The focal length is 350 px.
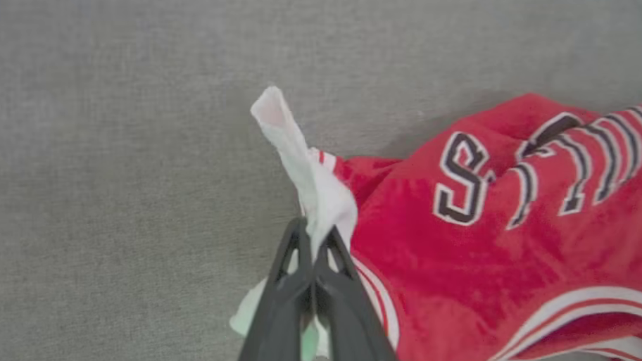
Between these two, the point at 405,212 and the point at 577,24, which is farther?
the point at 577,24

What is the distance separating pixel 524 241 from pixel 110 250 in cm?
22.6

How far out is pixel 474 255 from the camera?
188 millimetres

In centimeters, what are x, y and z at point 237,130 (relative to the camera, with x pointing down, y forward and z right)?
(-2.9, 20.3, -4.9)

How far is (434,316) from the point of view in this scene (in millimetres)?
184

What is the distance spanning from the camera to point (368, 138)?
0.215 meters

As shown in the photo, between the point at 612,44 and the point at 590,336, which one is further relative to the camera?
the point at 612,44

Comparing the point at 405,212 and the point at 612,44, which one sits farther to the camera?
the point at 612,44

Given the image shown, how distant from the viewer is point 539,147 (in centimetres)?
19.7

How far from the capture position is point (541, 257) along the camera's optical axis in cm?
19.3

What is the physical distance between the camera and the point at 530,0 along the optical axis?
10.02 inches

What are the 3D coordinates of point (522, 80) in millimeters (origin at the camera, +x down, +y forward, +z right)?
(-70, 241, 141)

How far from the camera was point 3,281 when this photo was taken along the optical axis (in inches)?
6.95

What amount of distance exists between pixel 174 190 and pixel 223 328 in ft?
0.271

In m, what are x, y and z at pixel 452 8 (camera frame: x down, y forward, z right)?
(-0.121, 0.240, 0.093)

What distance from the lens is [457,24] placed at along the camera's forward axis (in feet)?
0.781

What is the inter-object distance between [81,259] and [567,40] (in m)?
0.355

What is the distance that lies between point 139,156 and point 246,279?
92 mm

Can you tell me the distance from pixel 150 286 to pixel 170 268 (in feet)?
0.045

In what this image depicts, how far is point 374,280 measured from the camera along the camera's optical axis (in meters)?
0.180

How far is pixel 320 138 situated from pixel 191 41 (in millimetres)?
97
